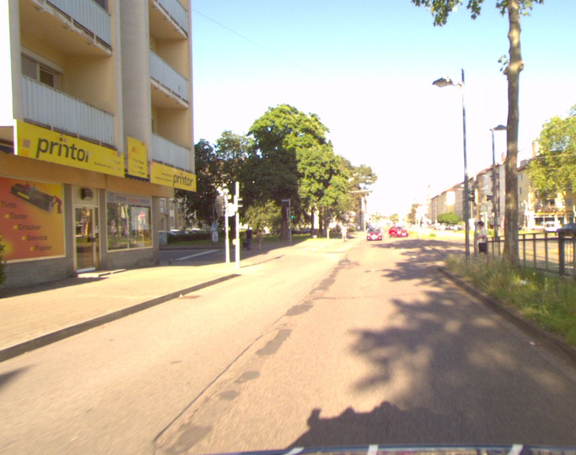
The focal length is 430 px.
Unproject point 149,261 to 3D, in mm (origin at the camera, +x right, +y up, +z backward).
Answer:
(-5470, -1460, -19613)

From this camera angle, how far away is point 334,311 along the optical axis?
845cm

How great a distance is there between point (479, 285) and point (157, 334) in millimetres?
6629

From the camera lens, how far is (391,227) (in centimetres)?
5487

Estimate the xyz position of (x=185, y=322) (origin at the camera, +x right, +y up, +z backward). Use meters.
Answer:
(-1.75, -1.78, -8.48)

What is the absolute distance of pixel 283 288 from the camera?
12.2 m

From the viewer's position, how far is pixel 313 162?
136 feet

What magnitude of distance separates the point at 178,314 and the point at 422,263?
11272mm

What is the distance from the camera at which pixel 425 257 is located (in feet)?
66.8

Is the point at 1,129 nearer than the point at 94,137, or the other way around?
the point at 1,129

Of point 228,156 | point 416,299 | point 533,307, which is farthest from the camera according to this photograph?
point 228,156

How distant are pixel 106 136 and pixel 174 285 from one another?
483cm

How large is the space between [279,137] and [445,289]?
113ft

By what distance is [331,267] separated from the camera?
684 inches

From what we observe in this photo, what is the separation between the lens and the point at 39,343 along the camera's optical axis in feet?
23.2

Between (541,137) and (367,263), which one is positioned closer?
(367,263)

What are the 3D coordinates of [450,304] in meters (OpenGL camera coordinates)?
(3.44, -1.61, -8.31)

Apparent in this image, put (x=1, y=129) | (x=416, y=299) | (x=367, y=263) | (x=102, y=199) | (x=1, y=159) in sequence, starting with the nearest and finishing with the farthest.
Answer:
(x=416, y=299) < (x=1, y=129) < (x=1, y=159) < (x=102, y=199) < (x=367, y=263)

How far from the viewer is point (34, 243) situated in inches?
530

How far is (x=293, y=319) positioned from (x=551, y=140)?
73.0 meters

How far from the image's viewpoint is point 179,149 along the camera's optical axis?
18880 mm

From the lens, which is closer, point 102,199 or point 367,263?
point 102,199

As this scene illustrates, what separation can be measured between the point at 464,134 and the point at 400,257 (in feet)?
30.9
